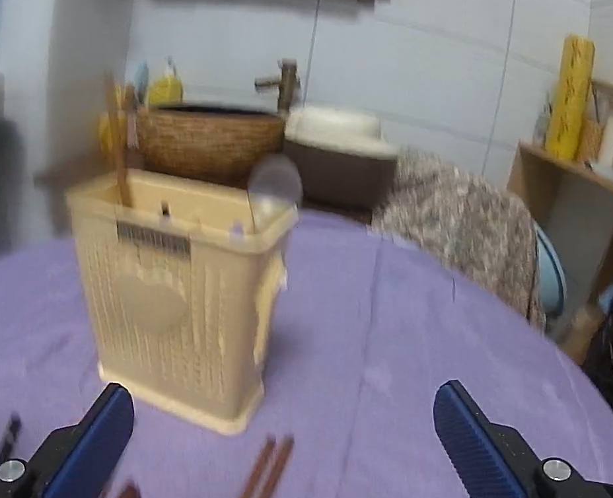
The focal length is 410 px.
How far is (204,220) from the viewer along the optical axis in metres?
0.28

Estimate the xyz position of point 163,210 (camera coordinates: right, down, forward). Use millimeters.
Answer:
(-106, -30, 289)

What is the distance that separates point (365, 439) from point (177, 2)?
1.27m

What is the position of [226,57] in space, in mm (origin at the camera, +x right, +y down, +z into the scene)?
(-234, -584, 1120)

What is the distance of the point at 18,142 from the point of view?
83.6 cm

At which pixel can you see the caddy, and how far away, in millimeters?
(177, 304), 233 millimeters

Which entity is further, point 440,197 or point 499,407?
point 440,197

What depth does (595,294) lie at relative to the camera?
2.954 feet

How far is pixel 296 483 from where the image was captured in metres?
0.24

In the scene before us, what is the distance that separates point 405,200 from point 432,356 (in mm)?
513

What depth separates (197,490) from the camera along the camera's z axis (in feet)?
0.72

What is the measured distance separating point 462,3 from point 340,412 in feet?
3.94

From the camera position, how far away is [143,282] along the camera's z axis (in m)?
0.23

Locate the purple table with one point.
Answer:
(415,323)

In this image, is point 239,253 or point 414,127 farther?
point 414,127

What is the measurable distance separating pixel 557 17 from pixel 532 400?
1250mm

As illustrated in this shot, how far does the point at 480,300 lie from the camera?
1.653 ft

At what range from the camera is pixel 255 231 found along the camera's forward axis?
26.2cm

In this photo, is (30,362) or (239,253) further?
(30,362)
